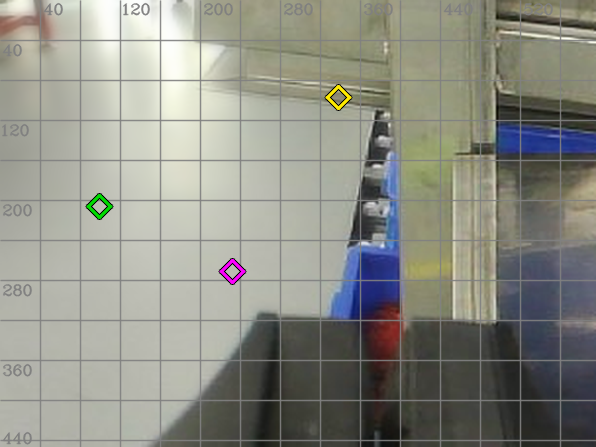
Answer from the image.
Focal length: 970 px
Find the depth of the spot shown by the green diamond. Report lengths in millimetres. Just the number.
2269

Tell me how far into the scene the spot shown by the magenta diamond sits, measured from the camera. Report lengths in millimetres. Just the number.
1937

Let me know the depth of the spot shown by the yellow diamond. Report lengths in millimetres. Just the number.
625

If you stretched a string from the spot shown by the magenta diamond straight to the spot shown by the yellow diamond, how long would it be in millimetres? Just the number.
1333

